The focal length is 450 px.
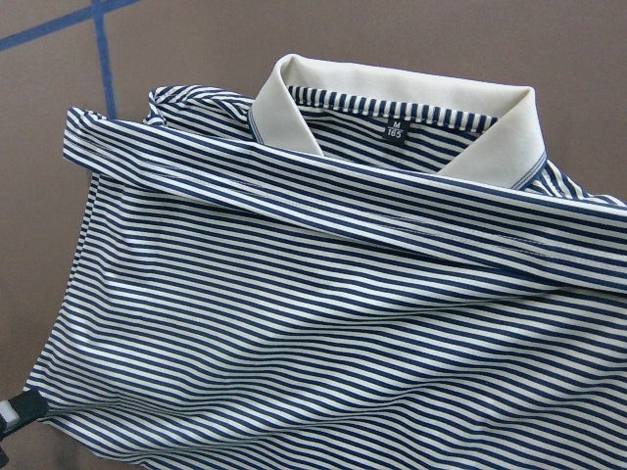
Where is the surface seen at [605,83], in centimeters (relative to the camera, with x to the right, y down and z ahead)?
(16.9, -8.7, 26.2)

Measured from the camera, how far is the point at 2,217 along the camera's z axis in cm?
39.2

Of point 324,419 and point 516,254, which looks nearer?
point 516,254

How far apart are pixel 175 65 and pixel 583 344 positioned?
33.2 centimetres

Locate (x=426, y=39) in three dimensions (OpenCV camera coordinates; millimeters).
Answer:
(71, -123, 287)

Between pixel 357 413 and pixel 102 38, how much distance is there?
1.124ft

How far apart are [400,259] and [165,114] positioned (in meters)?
0.200

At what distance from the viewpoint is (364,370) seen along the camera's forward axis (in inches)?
11.55

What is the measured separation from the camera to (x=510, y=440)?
0.278 meters

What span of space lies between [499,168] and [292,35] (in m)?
0.165

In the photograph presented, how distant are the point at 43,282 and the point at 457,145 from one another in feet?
1.138

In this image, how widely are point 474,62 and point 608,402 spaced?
0.218 meters

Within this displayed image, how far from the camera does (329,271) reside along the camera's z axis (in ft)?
0.960

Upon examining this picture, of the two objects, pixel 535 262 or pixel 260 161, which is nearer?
pixel 535 262

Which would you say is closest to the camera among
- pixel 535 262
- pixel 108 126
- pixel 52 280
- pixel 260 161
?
pixel 535 262

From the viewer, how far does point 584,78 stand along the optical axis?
264 millimetres

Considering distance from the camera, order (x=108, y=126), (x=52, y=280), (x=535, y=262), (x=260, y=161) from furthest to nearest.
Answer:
(x=52, y=280)
(x=108, y=126)
(x=260, y=161)
(x=535, y=262)

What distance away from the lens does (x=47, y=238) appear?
0.380 metres

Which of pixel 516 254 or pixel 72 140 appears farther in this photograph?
pixel 72 140

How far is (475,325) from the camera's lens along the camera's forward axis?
0.900 feet

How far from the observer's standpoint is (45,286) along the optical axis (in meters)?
0.382

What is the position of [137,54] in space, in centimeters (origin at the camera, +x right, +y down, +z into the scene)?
(-13.7, -13.9, 35.0)

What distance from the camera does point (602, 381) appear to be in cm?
26.0
